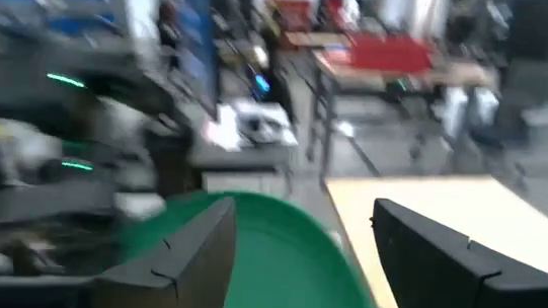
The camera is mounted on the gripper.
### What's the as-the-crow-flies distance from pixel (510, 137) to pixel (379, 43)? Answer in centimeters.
144

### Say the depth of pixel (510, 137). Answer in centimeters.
268

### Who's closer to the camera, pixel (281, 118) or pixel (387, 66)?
pixel (281, 118)

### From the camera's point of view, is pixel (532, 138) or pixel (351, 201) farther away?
pixel (532, 138)

